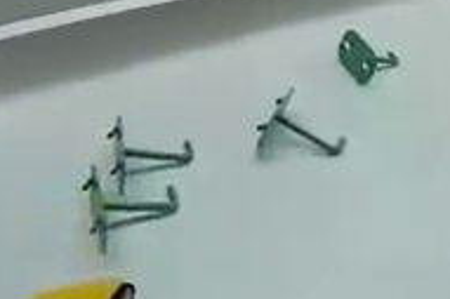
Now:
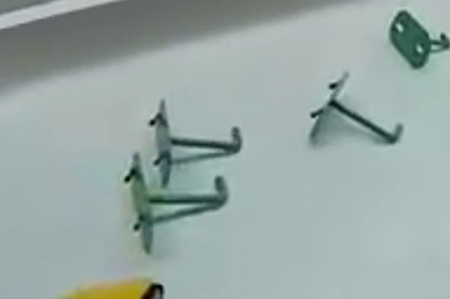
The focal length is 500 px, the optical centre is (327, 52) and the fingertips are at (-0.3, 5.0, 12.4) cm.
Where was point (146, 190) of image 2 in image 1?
[103, 198]
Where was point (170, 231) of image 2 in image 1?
[124, 237]
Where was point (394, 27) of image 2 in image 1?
[342, 45]
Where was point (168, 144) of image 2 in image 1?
[123, 156]
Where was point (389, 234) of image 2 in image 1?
[332, 241]
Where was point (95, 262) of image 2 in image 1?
[53, 267]
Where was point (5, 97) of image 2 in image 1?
out of view
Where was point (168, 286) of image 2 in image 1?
[137, 285]
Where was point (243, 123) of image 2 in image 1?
[195, 136]
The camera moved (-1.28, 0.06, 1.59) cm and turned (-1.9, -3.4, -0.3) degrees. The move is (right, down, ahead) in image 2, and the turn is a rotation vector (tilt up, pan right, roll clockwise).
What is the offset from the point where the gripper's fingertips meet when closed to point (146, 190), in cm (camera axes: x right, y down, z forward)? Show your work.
Same point in image 1: (103, 198)
Lens distortion: too large to triangulate
Depth by eye ≈ 20.8 cm
Right of the camera ≈ -8.1 cm
Down from the camera ≈ 6.2 cm
Offset = (right, down, depth) − fingertips = (-8.1, 6.2, 20.8) − (-0.3, 5.0, 12.4) = (-7.8, 1.2, 8.4) cm
Would closing now pinch that exact spot? no
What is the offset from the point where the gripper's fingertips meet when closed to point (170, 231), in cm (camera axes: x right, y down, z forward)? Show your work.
Same point in image 1: (124, 237)
Lens distortion: too large to triangulate
Depth by eye ≈ 19.3 cm
Right of the camera ≈ -6.6 cm
Down from the camera ≈ 7.5 cm
Offset = (right, down, depth) − fingertips = (-6.6, 7.5, 19.3) − (-0.3, 5.0, 12.4) = (-6.3, 2.5, 6.9) cm
Would closing now pinch that exact spot? no
